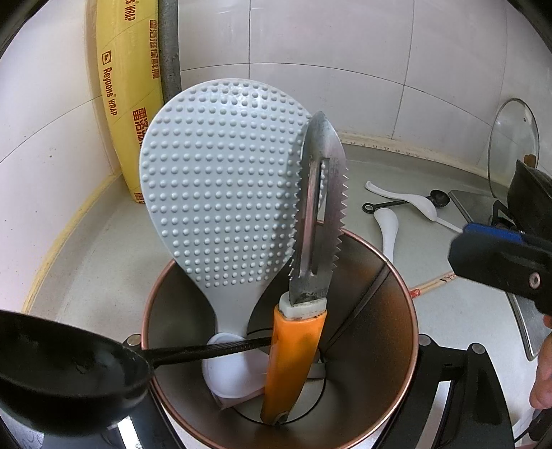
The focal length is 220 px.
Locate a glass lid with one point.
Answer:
(513, 139)

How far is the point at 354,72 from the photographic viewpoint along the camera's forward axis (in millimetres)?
388

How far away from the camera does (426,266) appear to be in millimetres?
329

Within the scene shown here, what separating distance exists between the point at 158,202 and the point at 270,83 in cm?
45.3

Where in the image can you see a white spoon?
(228,369)

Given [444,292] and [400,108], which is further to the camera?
[400,108]

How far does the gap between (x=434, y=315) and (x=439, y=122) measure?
468 millimetres

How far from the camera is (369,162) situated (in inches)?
20.34

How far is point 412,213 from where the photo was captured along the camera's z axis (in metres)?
0.432

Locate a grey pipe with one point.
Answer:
(168, 42)

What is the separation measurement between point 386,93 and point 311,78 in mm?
173

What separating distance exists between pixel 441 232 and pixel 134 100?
628mm

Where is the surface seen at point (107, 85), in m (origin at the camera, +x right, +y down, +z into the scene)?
(-0.243, -0.211, 0.214)

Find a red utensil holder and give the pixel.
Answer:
[371,311]

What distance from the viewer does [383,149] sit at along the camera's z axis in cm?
49.7

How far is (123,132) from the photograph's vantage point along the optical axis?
28.5 centimetres

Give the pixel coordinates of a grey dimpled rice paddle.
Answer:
[221, 189]

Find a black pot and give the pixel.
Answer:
(537, 200)

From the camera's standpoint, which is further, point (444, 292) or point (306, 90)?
point (306, 90)

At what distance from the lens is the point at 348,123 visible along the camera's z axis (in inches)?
18.52

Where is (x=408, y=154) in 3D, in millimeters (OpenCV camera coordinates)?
(342, -188, 497)

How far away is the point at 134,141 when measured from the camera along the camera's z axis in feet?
0.991
